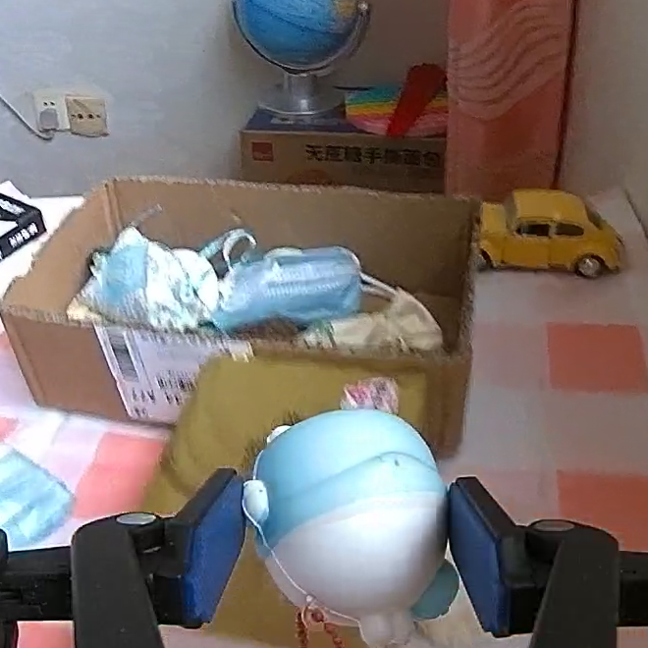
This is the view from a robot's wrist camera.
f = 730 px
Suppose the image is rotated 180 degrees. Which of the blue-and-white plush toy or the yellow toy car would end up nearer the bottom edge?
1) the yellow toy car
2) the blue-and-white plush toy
1) the yellow toy car
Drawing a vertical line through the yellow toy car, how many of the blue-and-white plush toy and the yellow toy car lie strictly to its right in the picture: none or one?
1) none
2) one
1) none
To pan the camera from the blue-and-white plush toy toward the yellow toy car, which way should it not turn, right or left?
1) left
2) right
1) left
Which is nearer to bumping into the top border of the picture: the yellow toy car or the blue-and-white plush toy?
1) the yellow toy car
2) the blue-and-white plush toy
1) the yellow toy car
